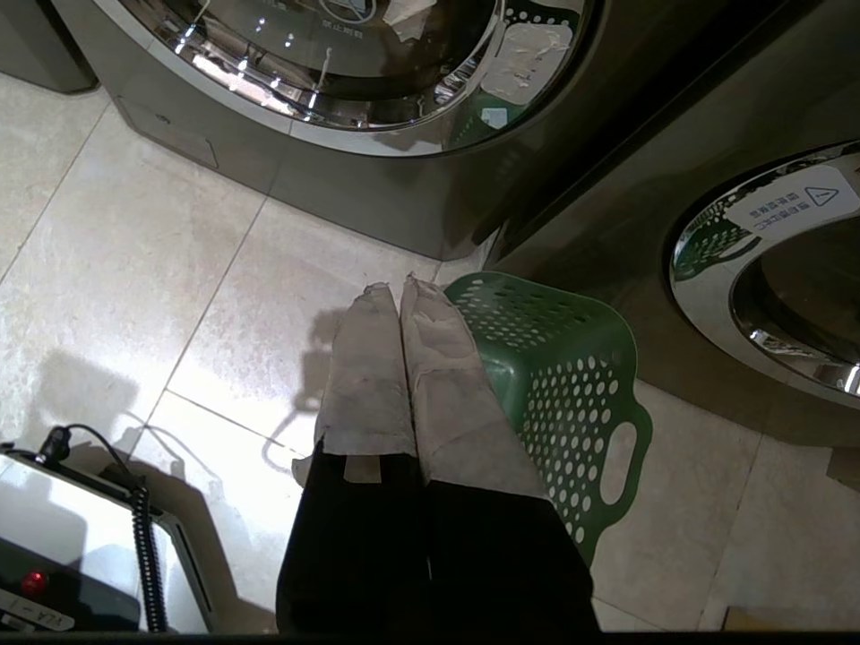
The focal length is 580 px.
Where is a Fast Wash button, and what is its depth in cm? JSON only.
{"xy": [807, 198], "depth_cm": 45.2}
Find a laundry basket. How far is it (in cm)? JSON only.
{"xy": [552, 337], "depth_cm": 91.5}
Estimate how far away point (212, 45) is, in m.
0.676
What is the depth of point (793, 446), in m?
1.067
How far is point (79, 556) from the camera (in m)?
0.696
